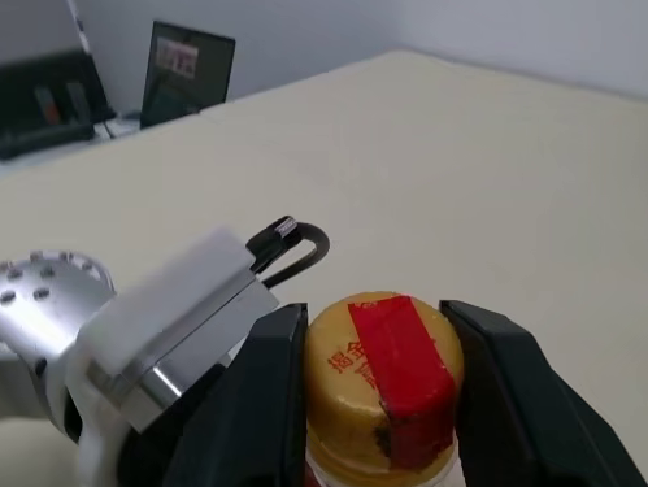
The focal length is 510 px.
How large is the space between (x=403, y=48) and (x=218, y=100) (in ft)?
1.049

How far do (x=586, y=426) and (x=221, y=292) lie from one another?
0.086m

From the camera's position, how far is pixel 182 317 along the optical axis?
0.388 ft

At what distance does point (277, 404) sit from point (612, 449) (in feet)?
0.137

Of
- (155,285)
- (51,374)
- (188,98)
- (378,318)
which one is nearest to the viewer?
(378,318)

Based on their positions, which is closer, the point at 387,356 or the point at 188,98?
the point at 387,356

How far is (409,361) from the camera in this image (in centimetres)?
7.9

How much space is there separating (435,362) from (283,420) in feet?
0.093

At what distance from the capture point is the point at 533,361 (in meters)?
0.071

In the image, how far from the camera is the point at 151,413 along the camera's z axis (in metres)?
0.121

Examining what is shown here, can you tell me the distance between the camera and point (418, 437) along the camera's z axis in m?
0.076

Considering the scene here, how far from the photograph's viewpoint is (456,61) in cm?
79.2

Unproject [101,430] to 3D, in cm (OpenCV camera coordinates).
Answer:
(-6.0, 5.0, 13.4)

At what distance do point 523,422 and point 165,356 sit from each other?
0.082 m

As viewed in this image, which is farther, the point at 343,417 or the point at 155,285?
the point at 155,285

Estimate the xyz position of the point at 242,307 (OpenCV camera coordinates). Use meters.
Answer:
(-0.021, 0.016, 0.128)

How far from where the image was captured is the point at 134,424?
0.124 m

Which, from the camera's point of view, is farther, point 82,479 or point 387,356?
point 82,479

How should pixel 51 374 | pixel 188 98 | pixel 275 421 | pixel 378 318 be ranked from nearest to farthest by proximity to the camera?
1. pixel 275 421
2. pixel 378 318
3. pixel 51 374
4. pixel 188 98

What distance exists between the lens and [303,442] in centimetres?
7.3

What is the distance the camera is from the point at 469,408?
0.078m

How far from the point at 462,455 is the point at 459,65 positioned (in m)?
0.772

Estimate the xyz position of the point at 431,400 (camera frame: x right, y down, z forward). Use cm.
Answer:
(1.6, 2.3, 7.4)
